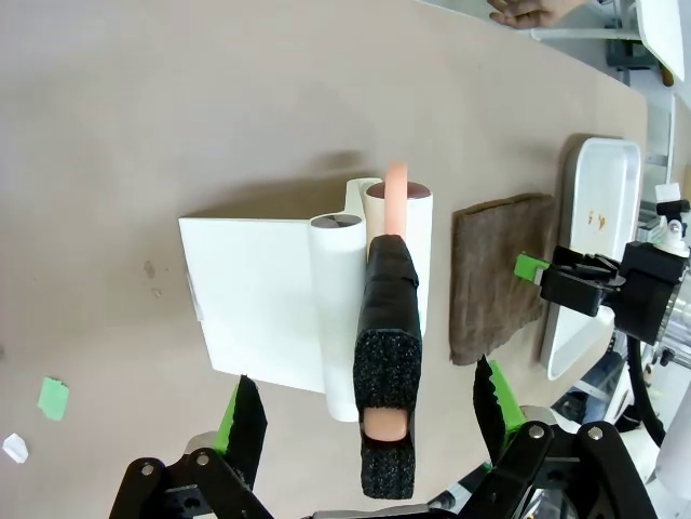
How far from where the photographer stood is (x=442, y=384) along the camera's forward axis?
1.337ft

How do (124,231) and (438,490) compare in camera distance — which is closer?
(124,231)

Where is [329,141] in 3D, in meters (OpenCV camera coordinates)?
(-0.015, -0.091, 0.245)

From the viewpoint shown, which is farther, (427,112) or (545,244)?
(545,244)

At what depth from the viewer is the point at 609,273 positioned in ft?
0.992

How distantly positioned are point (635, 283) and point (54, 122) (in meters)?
0.425

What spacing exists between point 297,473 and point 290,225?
9.86 inches

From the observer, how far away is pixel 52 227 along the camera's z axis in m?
0.164

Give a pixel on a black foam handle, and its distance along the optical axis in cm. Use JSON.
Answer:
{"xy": [387, 367], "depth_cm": 11.4}

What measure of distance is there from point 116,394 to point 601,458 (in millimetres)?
255

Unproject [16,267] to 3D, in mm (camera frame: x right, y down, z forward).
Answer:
(-183, -7, 156)

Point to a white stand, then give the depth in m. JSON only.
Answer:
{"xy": [254, 297], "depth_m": 0.207}

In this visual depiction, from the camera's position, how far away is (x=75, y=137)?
15.7cm

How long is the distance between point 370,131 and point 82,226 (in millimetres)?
195

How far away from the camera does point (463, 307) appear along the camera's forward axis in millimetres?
367

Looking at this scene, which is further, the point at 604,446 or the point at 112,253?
the point at 112,253

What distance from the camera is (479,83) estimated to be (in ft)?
1.001

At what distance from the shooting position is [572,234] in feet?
1.463

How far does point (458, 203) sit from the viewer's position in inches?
13.13
